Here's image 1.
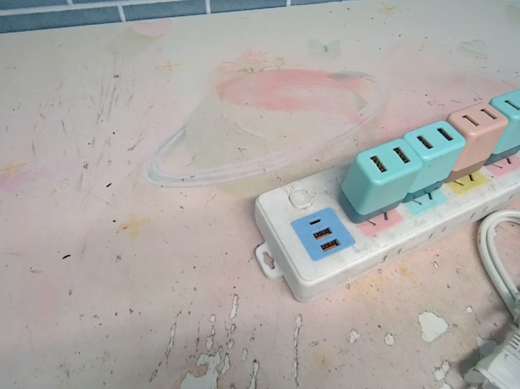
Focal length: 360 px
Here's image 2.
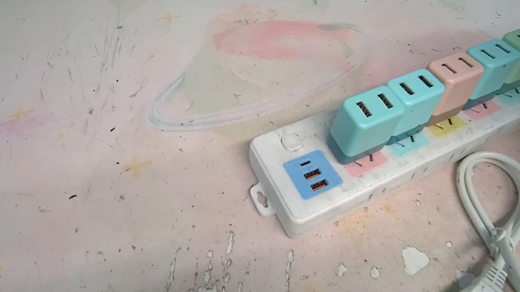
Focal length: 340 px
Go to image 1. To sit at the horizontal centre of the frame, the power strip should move left.
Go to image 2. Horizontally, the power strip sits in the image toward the right.
